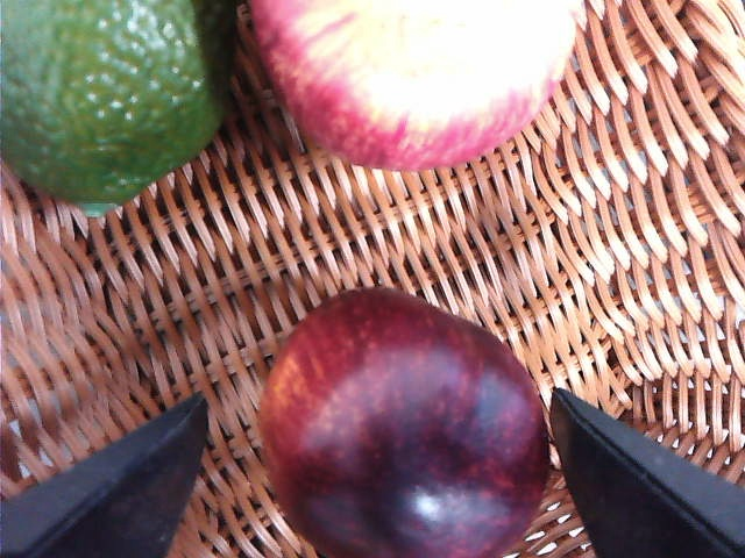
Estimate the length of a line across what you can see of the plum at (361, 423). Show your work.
Actual span ≈ 5.9 cm
Edge pixels: (260, 423), (545, 423)
Apparent span = 545 - 260 = 285 px
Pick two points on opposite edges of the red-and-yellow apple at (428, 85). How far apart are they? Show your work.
Actual span ≈ 5.6 cm
Edge pixels: (275, 85), (557, 85)
Apparent span = 557 - 275 = 282 px
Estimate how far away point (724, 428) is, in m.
0.146
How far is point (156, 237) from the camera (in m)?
0.150
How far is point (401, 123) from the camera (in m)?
0.099
